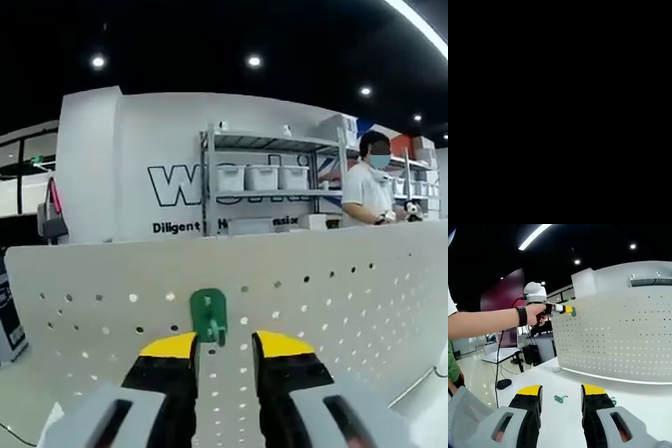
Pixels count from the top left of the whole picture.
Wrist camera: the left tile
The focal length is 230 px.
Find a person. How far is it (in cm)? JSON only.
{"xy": [370, 188], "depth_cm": 131.4}
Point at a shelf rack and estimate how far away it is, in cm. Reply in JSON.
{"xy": [273, 193], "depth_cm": 214.1}
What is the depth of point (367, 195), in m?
1.319
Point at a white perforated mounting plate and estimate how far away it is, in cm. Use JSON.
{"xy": [357, 298], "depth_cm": 18.4}
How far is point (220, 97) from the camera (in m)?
2.570
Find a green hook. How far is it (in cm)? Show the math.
Position in the image: (209, 315)
Edges: (191, 319), (226, 316)
Apparent size = √((226 − 191)² + (319 − 316)²) = 35 px
Physical size ≈ 2.5 cm
Distance = focal length × physical size / apparent size = 230 × 2.5 / 35 = 16.4 cm
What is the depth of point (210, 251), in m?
0.152
